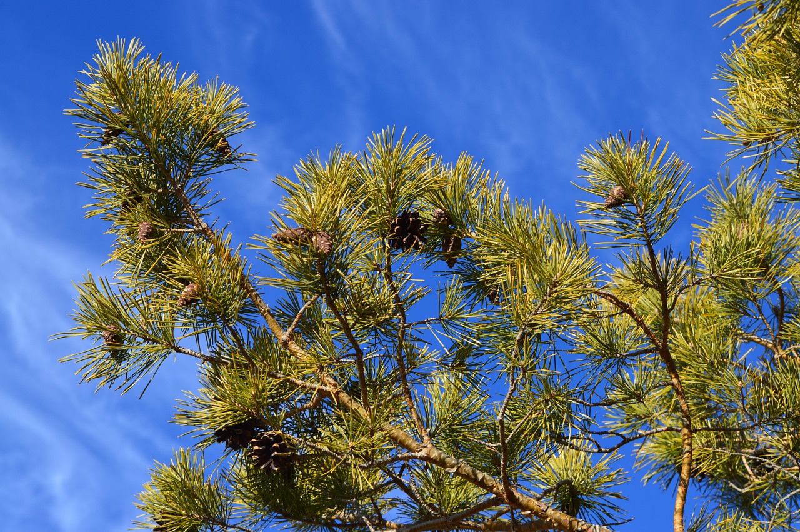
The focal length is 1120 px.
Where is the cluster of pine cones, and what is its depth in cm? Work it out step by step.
Position in the image: (259, 445)
Opposite edges: (217, 429), (293, 461)
Apparent span = sqrt((293 - 217)^2 + (461 - 429)^2) = 82 px
True span: about 7.8 cm
Depth = focal length * true span / apparent span = 1120 * 7.8 / 82 = 106.5 cm
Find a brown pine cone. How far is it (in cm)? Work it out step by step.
Position in the image: (271, 452)
Opposite edges: (250, 441), (291, 462)
Apparent span = sqrt((291 - 250)^2 + (462 - 441)^2) = 46 px
True span: about 4.4 cm
Depth = focal length * true span / apparent span = 1120 * 4.4 / 46 = 107.1 cm
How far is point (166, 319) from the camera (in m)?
1.062
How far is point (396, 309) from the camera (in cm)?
110.5
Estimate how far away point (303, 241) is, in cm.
100.1
